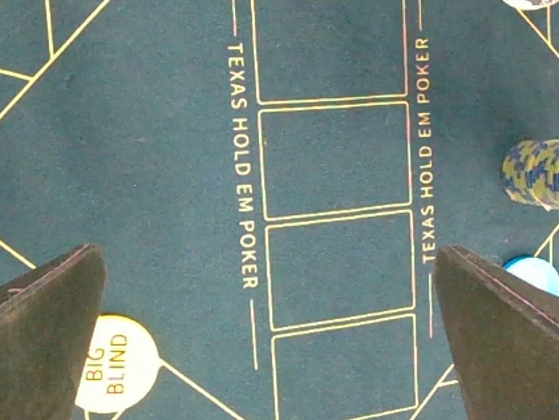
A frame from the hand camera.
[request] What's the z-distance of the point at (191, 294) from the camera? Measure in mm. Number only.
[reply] 308
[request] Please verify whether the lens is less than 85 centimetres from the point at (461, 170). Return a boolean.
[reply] true
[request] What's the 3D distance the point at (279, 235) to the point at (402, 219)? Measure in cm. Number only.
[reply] 7.5
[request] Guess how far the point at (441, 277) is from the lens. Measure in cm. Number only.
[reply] 14.6
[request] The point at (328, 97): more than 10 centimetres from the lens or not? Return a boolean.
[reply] true
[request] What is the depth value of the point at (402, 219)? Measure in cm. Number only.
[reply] 33.5
